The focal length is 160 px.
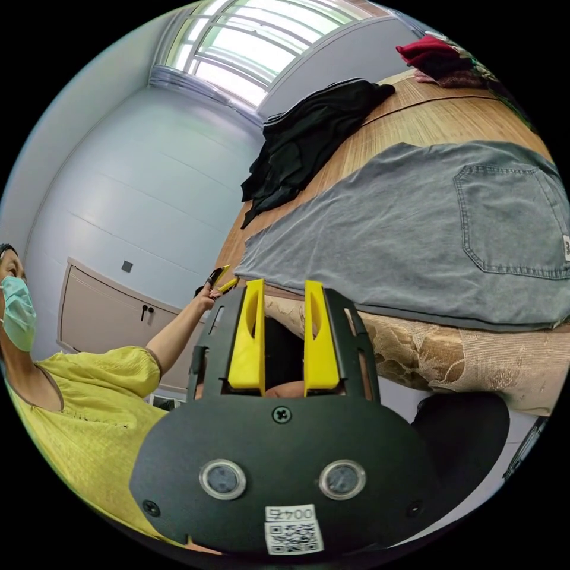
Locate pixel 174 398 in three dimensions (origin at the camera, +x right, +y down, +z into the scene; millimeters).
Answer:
(-1226, 1207, 1356)

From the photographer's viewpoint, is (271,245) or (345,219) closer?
(345,219)

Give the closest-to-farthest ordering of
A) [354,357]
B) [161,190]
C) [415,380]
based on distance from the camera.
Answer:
[354,357] < [415,380] < [161,190]

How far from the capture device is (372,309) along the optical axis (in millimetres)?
199

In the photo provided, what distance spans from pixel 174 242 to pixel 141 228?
373mm

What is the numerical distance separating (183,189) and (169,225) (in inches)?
16.07

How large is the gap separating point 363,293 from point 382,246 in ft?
0.26

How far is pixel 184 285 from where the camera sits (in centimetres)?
147.4

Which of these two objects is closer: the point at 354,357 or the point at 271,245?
the point at 354,357

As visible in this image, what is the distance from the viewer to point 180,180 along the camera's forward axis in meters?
1.27

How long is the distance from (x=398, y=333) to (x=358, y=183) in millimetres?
316

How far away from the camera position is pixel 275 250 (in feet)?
1.56

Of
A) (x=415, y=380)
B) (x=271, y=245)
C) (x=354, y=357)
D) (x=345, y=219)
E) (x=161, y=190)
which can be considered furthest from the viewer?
(x=161, y=190)

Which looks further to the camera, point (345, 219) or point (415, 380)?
point (345, 219)

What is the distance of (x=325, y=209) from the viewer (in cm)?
36.6

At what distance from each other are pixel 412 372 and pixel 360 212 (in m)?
0.28

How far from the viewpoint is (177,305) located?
145.3 cm

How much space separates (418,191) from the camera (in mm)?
178

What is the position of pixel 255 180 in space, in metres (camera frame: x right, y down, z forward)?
(-0.191, -0.735, 0.958)

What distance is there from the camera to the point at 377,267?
213mm

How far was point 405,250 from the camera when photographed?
7.20 inches

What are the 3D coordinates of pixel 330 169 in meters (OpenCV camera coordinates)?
(0.151, -0.393, 0.441)
